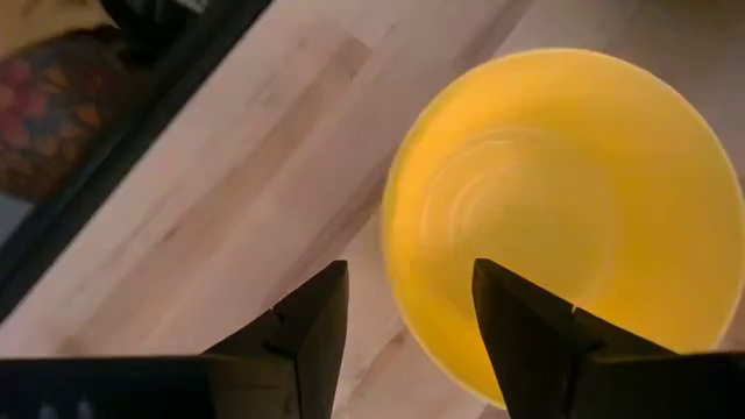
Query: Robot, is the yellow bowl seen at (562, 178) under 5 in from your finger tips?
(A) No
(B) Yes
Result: (B) Yes
